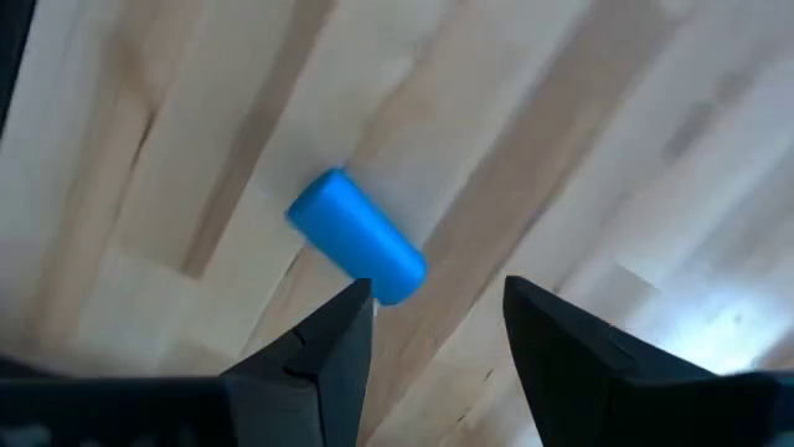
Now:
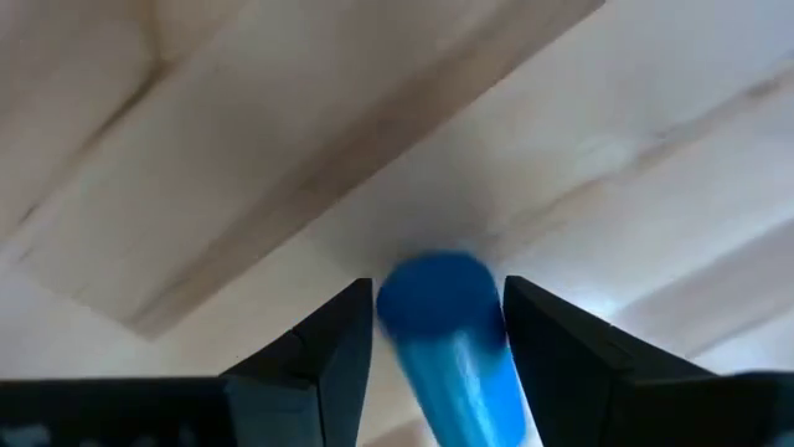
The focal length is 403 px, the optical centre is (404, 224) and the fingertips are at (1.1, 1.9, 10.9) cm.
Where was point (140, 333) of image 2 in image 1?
[190, 274]
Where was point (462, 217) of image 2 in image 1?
[328, 149]
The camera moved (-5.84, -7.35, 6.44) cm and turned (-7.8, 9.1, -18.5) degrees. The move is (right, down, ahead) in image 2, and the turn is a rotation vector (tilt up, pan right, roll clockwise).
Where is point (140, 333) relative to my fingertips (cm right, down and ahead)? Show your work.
In image 1: (190, 274)
Lens distortion: small
With the camera's turn undone = (190, 274) rotated by (7.8, -9.1, 18.5) degrees = (103, 133)
Shift in y = 133 − 333 = -200 px
Pixels from centre = 133 − 224 = -91 px
Depth = (focal length × move down − pixels from centre × move ahead) / shift = (403 × (-7.35) − (-91) × 6.44) / (-200) = (-2962.05 − (-586.04)) / (-200) = -2376.01 / (-200) = 11.9 cm
Right of the camera = (x − centre x) × depth / focal length = (140 − 404) × 11.9 / 403 = -7.8 cm
Down from the camera = (y − centre y) × depth / focal length = (333 − 224) × 11.9 / 403 = 3.2 cm
From the fingertips = (right, down, depth) − fingertips = (-7.8, 3.2, 11.9) − (1.1, 1.9, 10.9) = (-8.9, 1.3, 1.0) cm
Between the fingers? no
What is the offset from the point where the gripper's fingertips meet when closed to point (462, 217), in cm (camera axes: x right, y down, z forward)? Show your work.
In image 1: (328, 149)
Lens distortion: small
With the camera's turn undone = (328, 149) rotated by (7.8, -9.1, 18.5) degrees = (295, 54)
Shift in x = 295 − 462 = -167 px
Pixels from centre = 295 − 404 = -109 px
Depth = (focal length × move right − pixels from centre × move ahead) / shift = (403 × (-5.84) − (-109) × 6.44) / (-167) = (-2353.52 − (-701.96)) / (-167) = -1651.56 / (-167) = 9.9 cm
Right of the camera = (x − centre x) × depth / focal length = (462 − 404) × 9.9 / 403 = 1.4 cm
Down from the camera = (y − centre y) × depth / focal length = (217 − 224) × 9.9 / 403 = -0.2 cm
From the fingertips = (right, down, depth) − fingertips = (1.4, -0.2, 9.9) − (1.1, 1.9, 10.9) = (0.3, -2.1, -1.0) cm
Between the fingers? no
